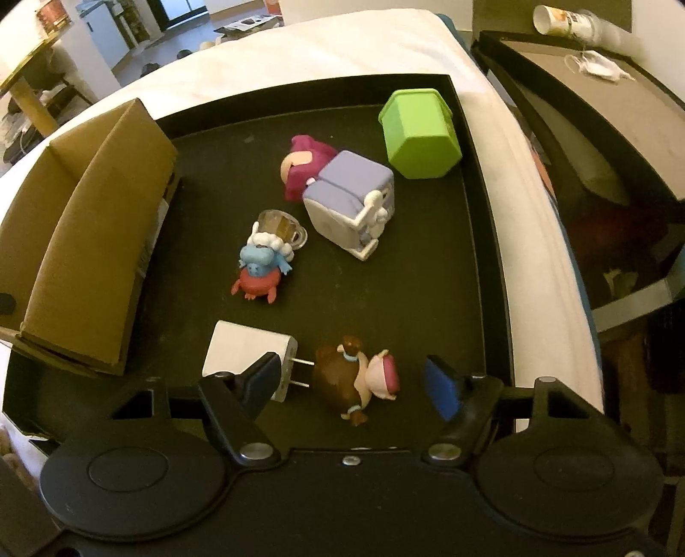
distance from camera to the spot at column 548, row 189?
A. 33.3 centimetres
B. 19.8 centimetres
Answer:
B.
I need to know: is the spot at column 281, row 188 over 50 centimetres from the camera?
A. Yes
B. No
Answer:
B.
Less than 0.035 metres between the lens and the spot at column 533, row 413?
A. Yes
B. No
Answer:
B.
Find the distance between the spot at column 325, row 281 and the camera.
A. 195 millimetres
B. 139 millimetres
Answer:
A.
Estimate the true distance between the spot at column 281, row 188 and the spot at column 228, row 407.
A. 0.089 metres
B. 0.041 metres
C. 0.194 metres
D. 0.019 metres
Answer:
C.
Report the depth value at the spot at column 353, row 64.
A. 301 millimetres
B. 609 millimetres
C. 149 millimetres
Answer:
A.
